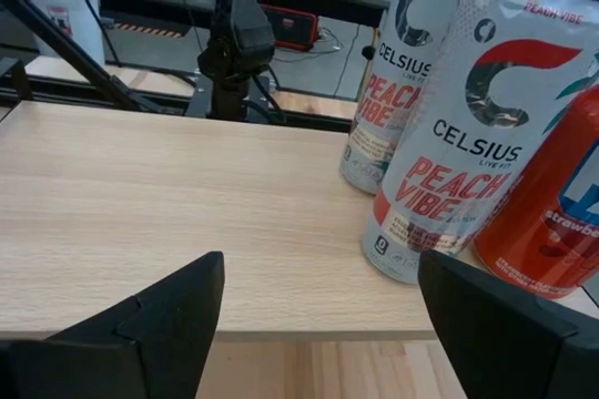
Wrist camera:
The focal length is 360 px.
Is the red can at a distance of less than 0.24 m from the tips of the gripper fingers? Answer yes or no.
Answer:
Yes
